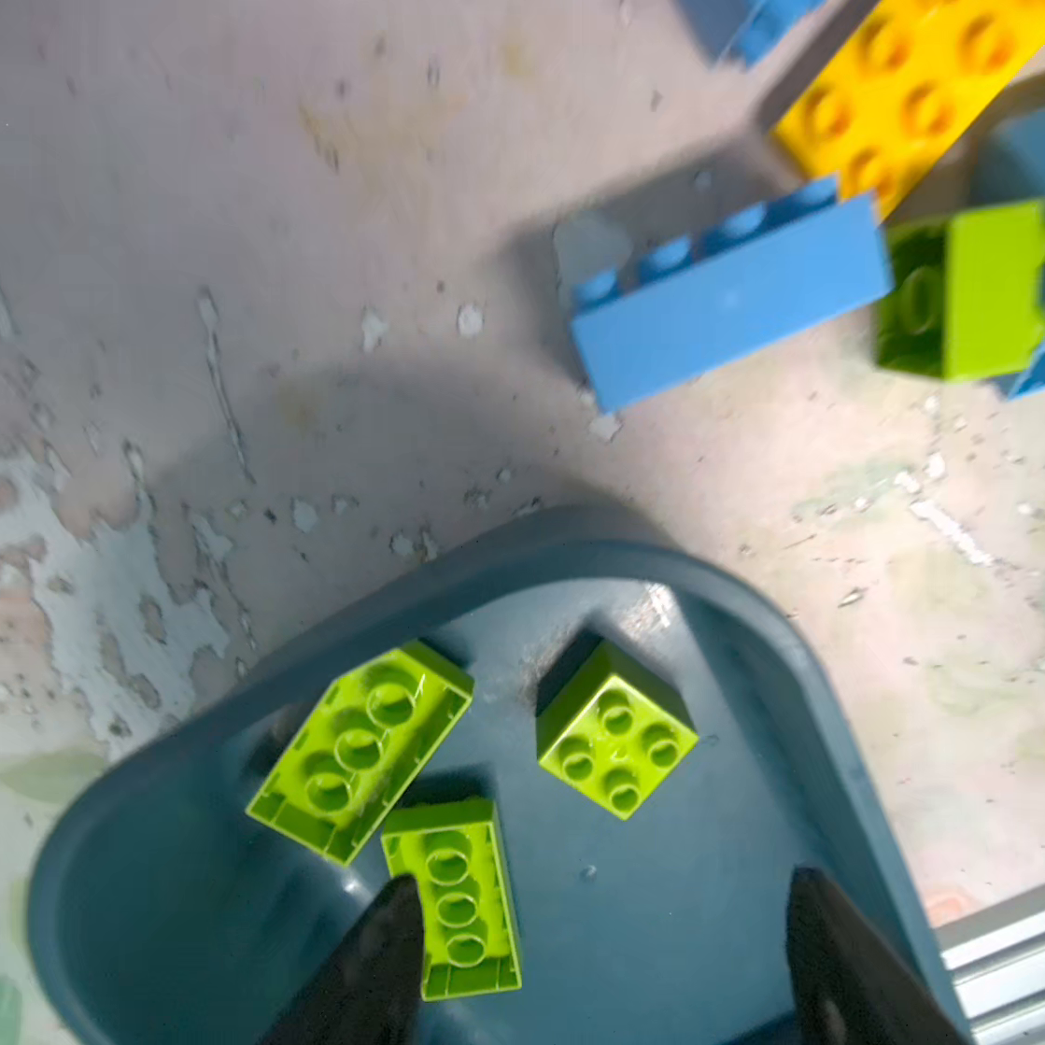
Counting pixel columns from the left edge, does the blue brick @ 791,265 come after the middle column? Yes
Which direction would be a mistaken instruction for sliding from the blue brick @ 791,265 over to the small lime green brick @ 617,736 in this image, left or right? Right
